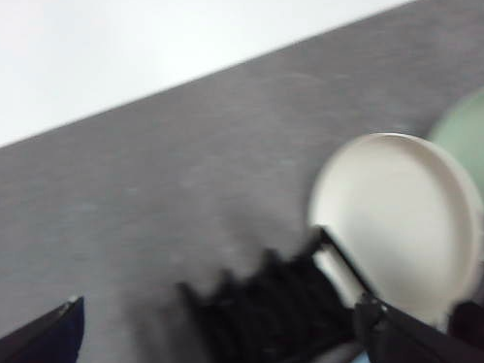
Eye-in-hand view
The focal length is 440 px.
the cream-white plate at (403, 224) horizontal side vs hand - Right
gripper advance to level with the cream-white plate - 316 millimeters
